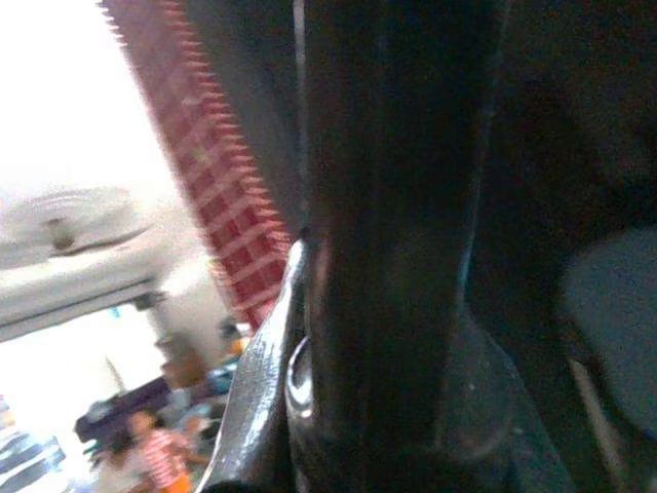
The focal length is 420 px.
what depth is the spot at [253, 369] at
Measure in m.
0.066 m
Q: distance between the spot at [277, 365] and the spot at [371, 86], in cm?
4.2 cm
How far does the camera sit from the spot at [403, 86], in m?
0.053 m
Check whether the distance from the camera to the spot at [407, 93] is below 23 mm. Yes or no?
No
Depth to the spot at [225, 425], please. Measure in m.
0.063 m
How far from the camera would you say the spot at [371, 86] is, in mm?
54 mm
